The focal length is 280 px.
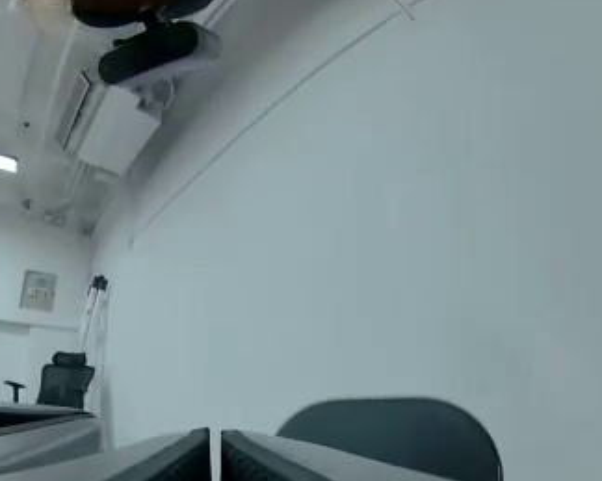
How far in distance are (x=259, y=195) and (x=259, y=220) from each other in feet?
0.426

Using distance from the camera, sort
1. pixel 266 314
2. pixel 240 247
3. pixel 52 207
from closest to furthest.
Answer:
pixel 266 314 < pixel 240 247 < pixel 52 207

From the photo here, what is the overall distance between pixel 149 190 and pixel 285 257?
1.894 meters

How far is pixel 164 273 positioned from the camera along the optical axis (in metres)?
1.822

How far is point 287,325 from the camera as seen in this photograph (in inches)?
43.00

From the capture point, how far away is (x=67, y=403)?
161.0 cm

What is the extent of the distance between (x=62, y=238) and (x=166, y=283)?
314.9 centimetres

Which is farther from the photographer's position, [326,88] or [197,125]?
[197,125]

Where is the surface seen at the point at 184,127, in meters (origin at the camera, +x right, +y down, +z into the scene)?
(-0.926, -0.996, 2.216)

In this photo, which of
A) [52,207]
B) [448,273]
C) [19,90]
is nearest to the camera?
[448,273]

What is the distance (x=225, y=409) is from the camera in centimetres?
113.4

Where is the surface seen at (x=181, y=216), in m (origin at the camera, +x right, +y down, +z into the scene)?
(-0.824, -0.190, 1.863)

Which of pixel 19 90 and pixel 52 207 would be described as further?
pixel 52 207

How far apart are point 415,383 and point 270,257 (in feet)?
2.490

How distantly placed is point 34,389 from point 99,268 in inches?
77.20

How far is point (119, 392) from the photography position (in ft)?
6.139

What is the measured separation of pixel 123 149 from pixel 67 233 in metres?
2.347

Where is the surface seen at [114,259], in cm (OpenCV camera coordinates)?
(-206.8, 15.5, 269.2)

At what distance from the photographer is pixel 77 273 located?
3349 millimetres

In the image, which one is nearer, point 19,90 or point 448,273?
point 448,273

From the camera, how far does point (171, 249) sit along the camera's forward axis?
1.839 meters

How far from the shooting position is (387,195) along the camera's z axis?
1003 mm

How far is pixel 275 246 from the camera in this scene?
4.111 feet
